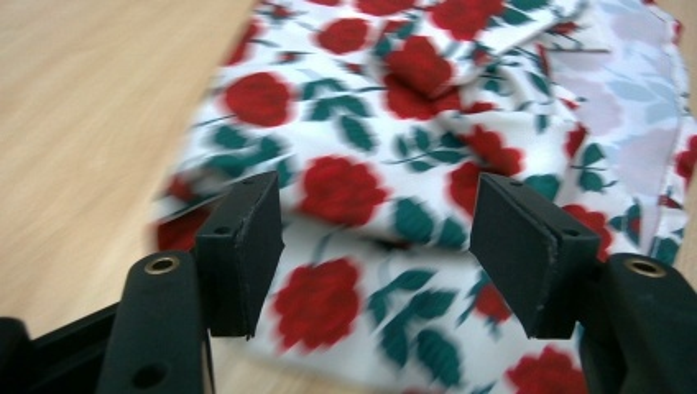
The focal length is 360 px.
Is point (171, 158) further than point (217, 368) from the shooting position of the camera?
Yes

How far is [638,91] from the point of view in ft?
0.58

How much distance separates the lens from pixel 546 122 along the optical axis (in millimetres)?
147

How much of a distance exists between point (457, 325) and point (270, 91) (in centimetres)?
12.0

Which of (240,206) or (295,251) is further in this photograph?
(295,251)

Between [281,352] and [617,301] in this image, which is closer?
[617,301]

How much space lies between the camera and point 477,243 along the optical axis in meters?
0.10

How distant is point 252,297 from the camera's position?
3.04 inches

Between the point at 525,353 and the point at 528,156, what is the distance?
0.07 meters

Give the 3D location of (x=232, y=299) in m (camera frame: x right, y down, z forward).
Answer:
(-0.024, 0.021, 0.074)

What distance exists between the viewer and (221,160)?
0.415 ft

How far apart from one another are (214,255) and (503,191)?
0.229 feet

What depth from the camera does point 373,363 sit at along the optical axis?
0.12 meters

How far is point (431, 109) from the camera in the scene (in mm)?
162

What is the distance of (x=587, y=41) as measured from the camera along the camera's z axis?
19.0 cm

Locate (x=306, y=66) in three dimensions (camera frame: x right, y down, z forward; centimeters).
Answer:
(-2.0, -6.3, 17.0)

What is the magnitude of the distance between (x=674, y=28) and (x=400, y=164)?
186mm
